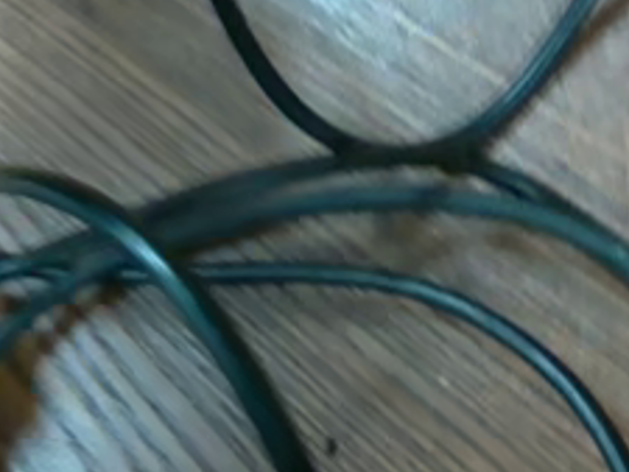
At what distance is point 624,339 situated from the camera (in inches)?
5.33

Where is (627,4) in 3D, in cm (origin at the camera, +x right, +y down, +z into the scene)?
(5.0, -3.7, 14.6)

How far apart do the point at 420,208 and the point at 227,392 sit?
0.046 meters

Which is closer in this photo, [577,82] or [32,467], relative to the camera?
[577,82]

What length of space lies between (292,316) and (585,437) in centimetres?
5.1

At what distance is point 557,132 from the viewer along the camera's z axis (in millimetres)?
145

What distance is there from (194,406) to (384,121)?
2.35 inches

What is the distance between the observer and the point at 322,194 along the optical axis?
0.158 meters

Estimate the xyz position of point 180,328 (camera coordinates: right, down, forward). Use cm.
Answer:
(-2.4, 1.6, 16.3)

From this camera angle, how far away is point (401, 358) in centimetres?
14.7

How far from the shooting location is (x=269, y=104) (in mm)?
166

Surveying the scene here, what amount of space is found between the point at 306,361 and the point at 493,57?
0.196 feet

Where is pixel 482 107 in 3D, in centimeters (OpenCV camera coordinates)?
(2.8, -2.1, 15.1)

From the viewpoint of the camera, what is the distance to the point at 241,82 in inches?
6.66

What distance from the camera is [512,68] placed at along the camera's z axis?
150 millimetres

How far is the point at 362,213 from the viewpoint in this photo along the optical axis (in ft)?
0.508

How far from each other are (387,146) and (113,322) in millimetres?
60

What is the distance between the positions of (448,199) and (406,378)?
30 mm

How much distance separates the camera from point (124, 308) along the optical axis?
0.551 feet
